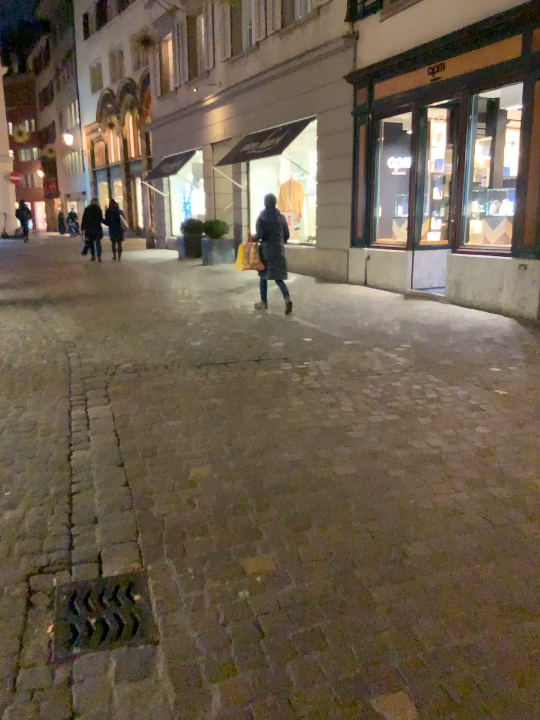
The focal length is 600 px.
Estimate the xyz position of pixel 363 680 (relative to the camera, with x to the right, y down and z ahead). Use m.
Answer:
(0.26, 0.92, 1.68)

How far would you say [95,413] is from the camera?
12.6 ft

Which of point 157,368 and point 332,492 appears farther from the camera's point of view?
point 157,368

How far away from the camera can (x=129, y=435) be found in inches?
137

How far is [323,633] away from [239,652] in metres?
0.27

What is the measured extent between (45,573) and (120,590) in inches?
12.0

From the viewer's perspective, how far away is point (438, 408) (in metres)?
3.94

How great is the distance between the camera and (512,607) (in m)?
2.00

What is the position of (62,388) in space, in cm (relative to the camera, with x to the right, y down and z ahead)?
(-151, 26, 438)

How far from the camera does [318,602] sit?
2023mm

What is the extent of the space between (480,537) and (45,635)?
5.43 feet

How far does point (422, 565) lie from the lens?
87.6 inches

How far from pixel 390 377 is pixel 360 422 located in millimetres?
993

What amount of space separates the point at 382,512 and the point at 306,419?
1.17 meters

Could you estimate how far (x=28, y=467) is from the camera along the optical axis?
3.10 metres

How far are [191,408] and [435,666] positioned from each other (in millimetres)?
2467

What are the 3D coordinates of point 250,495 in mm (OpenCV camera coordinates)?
(-86, 660, 2775)

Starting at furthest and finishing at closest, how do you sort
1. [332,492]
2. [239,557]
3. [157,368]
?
[157,368] → [332,492] → [239,557]

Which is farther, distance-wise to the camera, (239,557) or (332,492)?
(332,492)

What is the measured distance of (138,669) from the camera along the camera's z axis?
5.82ft

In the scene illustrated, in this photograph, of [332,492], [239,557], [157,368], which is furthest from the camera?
[157,368]

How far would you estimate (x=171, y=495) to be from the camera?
279cm
